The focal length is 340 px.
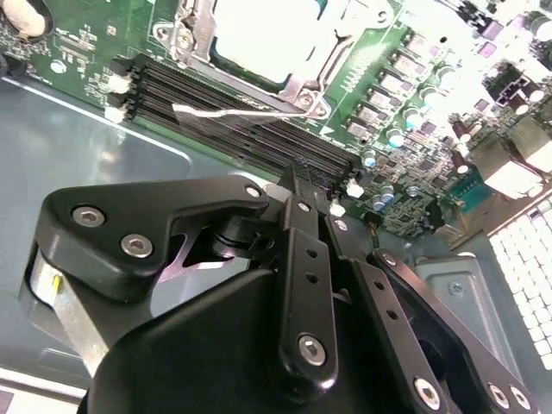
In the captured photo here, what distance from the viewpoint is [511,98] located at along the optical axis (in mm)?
171

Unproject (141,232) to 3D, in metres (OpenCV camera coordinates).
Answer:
(-0.029, 0.006, 0.075)

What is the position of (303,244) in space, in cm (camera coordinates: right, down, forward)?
(0.8, 1.1, 9.3)

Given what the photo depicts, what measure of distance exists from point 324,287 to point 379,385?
0.023 m

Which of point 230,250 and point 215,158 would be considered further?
point 215,158

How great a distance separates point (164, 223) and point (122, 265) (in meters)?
0.017

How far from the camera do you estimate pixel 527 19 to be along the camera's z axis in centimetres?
15.2

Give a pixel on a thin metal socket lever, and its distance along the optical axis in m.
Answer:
[233, 111], 0.201 m

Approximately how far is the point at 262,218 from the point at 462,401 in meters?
0.071

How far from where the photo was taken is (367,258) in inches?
4.66

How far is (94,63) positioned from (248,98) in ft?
0.292

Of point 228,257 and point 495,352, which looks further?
point 495,352

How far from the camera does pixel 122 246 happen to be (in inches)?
2.72

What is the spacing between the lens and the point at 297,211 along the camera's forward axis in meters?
0.114

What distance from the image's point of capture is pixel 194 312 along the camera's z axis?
0.221ft

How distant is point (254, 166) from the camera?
0.744 ft

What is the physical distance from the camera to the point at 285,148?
21.2cm

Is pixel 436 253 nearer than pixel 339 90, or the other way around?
pixel 339 90
